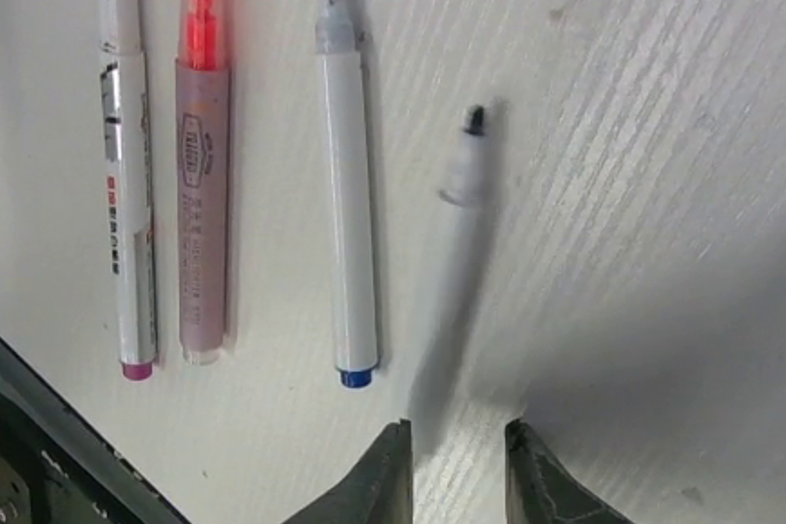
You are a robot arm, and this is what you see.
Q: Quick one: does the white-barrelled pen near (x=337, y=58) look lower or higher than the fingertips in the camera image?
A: Higher.
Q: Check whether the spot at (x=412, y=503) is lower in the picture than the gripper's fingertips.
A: Yes.
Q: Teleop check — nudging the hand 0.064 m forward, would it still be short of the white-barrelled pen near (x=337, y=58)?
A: No.
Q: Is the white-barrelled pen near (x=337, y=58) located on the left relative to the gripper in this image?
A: Yes.
